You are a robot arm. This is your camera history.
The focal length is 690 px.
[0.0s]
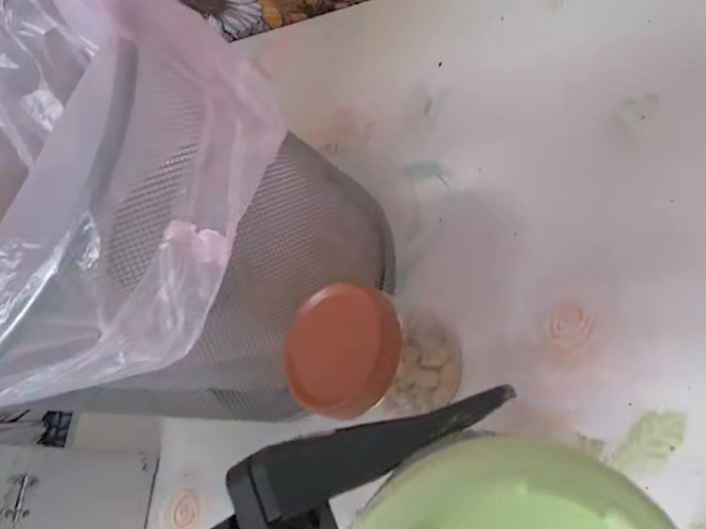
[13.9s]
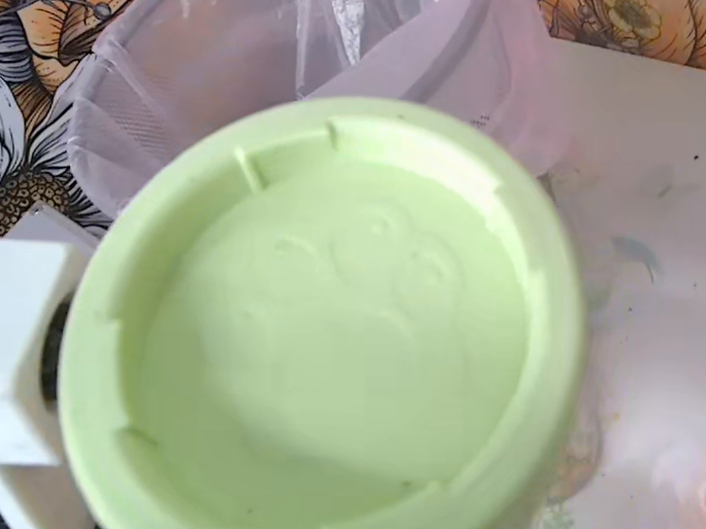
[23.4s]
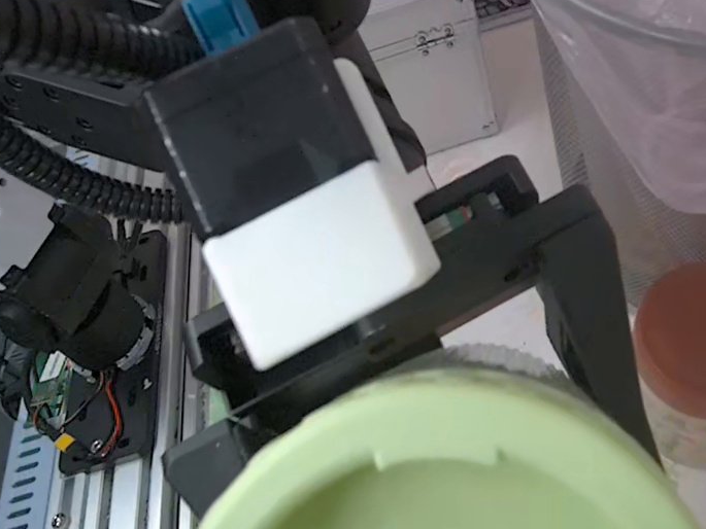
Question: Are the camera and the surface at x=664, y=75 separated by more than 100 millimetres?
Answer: Yes

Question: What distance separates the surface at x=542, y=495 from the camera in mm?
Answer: 97 millimetres

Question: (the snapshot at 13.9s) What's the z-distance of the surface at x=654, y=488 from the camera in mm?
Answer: 437 millimetres

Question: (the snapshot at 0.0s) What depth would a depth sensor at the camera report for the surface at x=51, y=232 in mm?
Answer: 352 millimetres

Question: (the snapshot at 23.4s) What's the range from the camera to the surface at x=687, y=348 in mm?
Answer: 365 millimetres

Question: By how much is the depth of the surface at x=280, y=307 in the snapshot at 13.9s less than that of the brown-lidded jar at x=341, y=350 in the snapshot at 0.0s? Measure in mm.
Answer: 342 millimetres

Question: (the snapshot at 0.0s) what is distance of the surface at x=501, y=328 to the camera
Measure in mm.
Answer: 515 millimetres

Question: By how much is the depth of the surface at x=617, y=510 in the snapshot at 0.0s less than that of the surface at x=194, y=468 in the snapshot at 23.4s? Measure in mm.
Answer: 55 millimetres

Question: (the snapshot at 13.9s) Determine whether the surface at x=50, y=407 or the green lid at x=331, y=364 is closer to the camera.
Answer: The green lid at x=331, y=364

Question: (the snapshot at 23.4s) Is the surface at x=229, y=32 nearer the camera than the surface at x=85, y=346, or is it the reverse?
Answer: The surface at x=229, y=32

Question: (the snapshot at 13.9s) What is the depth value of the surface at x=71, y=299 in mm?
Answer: 142 millimetres

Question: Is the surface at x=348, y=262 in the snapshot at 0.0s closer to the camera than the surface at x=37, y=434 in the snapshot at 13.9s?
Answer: No

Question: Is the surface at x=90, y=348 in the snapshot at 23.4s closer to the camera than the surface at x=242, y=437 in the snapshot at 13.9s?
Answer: No

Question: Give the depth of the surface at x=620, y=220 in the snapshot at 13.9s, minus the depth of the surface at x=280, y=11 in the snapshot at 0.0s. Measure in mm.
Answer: -214 millimetres

